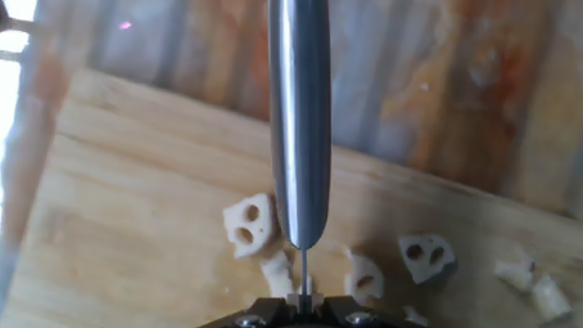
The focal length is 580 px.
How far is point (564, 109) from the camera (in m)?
0.322
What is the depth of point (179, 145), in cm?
31.4
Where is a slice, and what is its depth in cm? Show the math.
Position in the image: (428, 254)
Endpoints: (404, 263), (447, 242)
Size in pixels = √((447 - 404)² + (263 - 242)²) = 48 px
Real size ≈ 2.5 cm
Distance = focal length · real size / size in pixels = 580 · 2.5 / 48 = 30.2 cm
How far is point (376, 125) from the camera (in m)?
0.326
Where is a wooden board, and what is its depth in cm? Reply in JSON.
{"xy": [130, 272], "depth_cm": 31.9}
